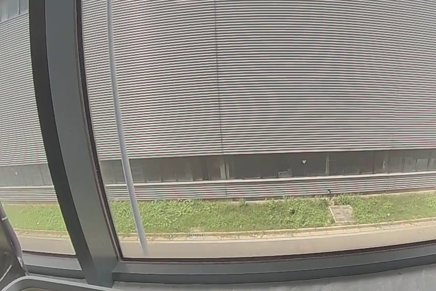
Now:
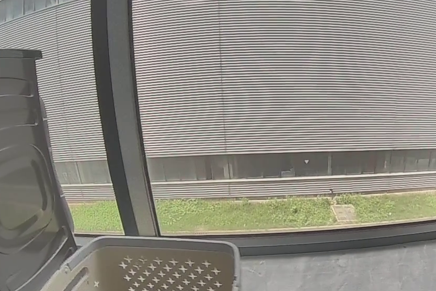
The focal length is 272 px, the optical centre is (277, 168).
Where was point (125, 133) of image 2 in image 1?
[72, 146]
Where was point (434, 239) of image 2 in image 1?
[433, 263]
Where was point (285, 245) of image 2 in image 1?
[260, 272]
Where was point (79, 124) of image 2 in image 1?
[31, 134]
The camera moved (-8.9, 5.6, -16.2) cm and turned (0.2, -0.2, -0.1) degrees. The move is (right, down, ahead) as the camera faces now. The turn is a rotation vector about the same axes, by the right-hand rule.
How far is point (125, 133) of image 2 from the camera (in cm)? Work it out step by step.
Same point in image 1: (72, 146)
Lens distortion: too large to triangulate
Estimated depth ~ 85.8 cm
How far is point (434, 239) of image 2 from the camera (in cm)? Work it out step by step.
Same point in image 1: (433, 263)
Lens distortion: too large to triangulate
Estimated depth ~ 112.6 cm
